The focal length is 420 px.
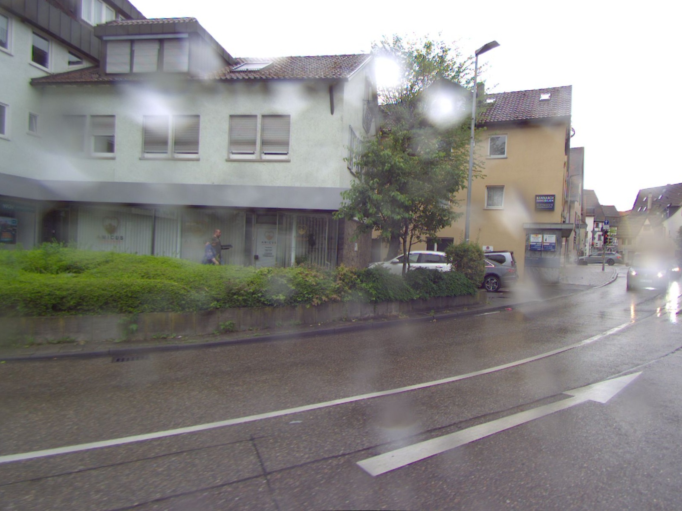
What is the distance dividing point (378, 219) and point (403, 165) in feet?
5.53

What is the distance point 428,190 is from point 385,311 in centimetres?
356

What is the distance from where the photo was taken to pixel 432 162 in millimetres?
10650

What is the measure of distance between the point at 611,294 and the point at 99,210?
20.0 metres

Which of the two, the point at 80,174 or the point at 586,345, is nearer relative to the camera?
the point at 586,345

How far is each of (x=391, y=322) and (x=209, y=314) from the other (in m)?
4.06

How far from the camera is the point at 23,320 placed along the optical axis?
7073 mm

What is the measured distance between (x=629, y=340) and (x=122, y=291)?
922 cm

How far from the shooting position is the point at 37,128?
53.1 ft

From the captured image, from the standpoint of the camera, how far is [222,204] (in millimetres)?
14722

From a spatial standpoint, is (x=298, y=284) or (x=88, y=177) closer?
(x=298, y=284)

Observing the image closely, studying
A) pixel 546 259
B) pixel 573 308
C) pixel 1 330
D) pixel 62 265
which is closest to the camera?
pixel 1 330

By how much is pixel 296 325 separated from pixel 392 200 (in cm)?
389

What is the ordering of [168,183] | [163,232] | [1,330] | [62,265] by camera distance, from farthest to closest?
[163,232], [168,183], [62,265], [1,330]

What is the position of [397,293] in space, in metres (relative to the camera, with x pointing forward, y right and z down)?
(10.33, 1.41, 0.91)

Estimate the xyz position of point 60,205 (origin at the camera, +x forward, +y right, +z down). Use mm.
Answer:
(16508, -10507, -1784)

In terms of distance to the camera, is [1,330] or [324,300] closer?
[1,330]

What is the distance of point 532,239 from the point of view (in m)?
22.6

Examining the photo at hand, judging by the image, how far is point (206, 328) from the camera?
8055 millimetres

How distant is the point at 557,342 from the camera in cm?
737

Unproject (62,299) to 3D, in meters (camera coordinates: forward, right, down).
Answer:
(7.28, -4.61, 0.72)

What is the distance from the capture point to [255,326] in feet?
27.8

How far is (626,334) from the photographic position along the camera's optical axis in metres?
8.18
